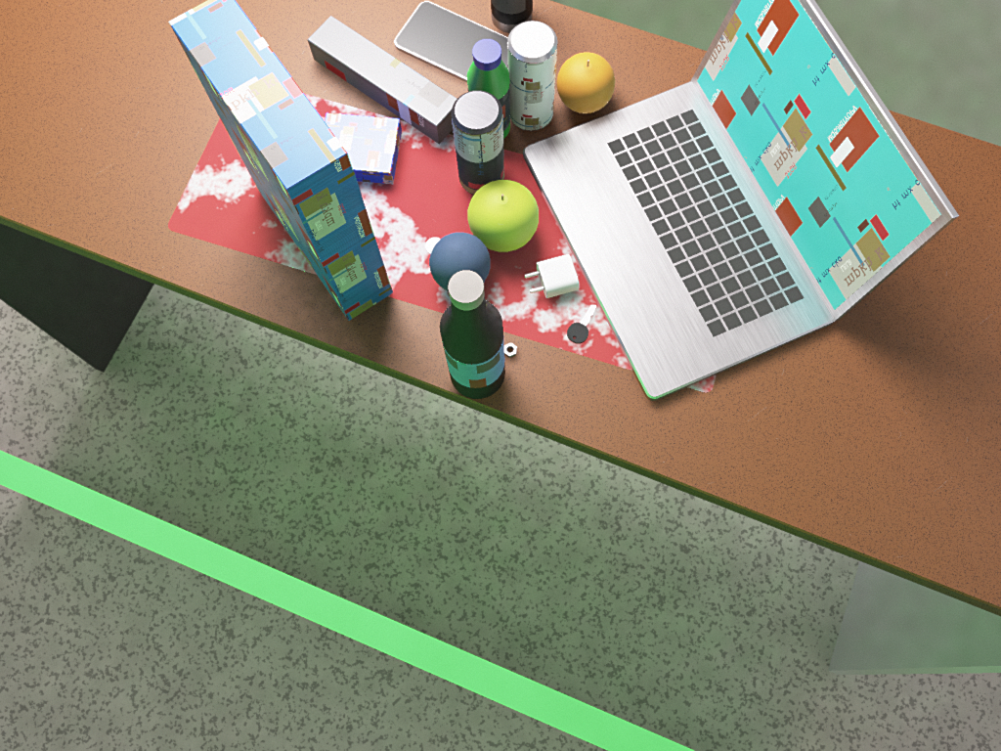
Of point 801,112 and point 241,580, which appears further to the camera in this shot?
point 801,112

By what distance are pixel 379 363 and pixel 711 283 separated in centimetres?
37.4

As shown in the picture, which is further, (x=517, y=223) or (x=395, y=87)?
(x=395, y=87)

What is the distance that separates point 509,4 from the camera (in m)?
1.088

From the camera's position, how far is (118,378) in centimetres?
191.6

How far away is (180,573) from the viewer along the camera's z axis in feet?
5.868

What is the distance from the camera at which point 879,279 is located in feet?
3.011

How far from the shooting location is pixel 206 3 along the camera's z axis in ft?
2.646

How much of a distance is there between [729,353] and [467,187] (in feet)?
1.140

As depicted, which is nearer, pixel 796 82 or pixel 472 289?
pixel 472 289

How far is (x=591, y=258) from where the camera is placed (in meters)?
1.026

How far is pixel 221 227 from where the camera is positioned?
41.76 inches

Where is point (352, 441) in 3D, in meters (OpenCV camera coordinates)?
(-0.299, 0.133, 1.865)

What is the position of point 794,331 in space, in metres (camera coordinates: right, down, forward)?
(0.317, -0.048, 0.995)

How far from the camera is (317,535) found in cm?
180.7

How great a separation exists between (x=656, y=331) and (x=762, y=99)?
274 millimetres

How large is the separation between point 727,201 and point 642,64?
21.4 cm

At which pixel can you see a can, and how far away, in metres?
[478,139], 0.951 metres
